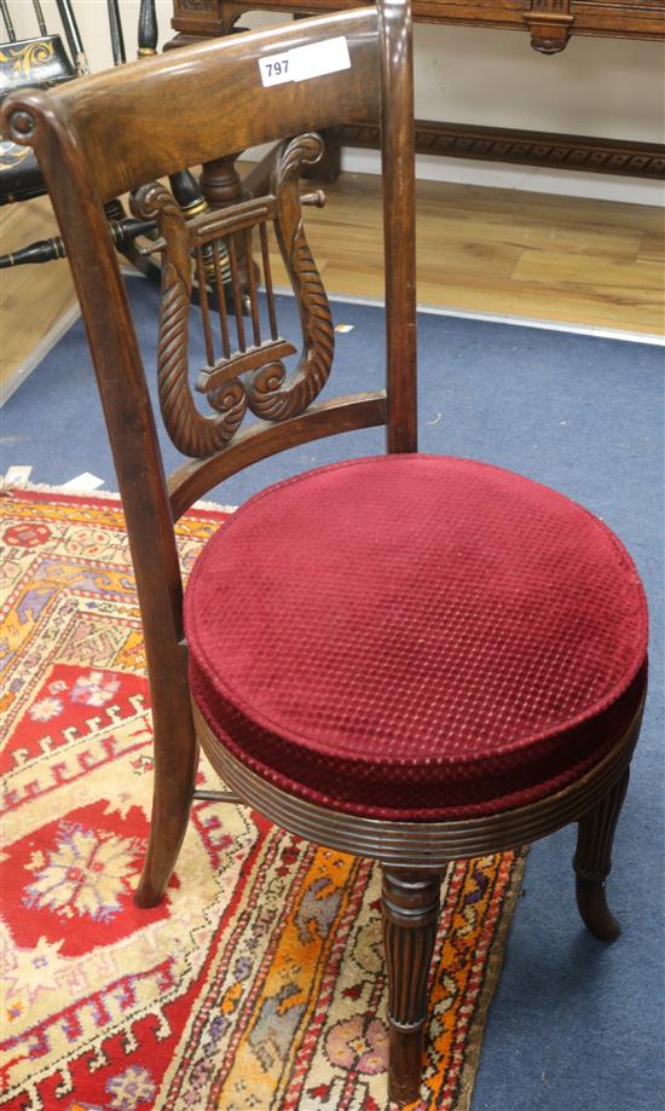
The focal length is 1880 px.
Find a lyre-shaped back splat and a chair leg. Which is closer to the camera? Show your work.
Lyre-shaped back splat: at (217, 270), depth ~ 158.4 cm
Chair leg: at (168, 808), depth ~ 181.6 cm
Comparison: 158.4 < 181.6
Answer: lyre-shaped back splat
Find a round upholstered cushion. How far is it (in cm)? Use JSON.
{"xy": [417, 636], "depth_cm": 152.8}
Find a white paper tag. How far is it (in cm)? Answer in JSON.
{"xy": [306, 62], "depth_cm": 158.4}
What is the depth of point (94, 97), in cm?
146.0
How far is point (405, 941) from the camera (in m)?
1.571
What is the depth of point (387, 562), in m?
1.601
